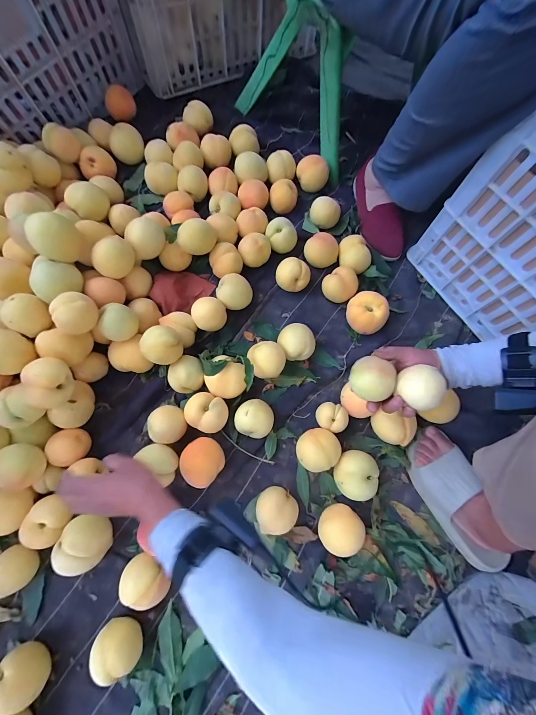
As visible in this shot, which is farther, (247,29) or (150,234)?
(247,29)

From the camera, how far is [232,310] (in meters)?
0.56

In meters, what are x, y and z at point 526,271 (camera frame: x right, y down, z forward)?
(0.417, -0.138, 0.440)

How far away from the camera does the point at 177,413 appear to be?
1.573 feet

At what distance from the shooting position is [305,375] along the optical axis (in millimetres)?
540

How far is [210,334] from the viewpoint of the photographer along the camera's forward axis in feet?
1.80

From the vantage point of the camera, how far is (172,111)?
2.249 feet

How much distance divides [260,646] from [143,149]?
0.88 meters

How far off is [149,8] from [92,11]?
4.58 inches

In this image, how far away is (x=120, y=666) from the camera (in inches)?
15.06

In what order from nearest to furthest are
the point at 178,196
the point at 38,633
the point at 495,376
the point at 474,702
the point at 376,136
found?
the point at 474,702 → the point at 495,376 → the point at 38,633 → the point at 178,196 → the point at 376,136

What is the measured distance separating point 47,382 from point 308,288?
48.7cm

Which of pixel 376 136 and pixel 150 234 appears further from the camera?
pixel 376 136

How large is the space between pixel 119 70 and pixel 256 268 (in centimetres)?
60.4

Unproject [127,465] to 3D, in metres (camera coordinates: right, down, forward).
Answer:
(-0.194, 0.150, 0.377)

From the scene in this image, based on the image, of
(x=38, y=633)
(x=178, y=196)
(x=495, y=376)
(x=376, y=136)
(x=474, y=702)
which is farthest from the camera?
(x=376, y=136)

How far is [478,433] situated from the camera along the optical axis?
20.09 inches

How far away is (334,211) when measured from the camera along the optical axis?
0.60m

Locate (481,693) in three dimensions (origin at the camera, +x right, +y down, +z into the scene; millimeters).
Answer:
(100, 157, 127)

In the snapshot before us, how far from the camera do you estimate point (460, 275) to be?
1.778ft

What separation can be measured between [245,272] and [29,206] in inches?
16.21

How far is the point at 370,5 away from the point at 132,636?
3.207 ft

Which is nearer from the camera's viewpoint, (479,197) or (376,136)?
(479,197)
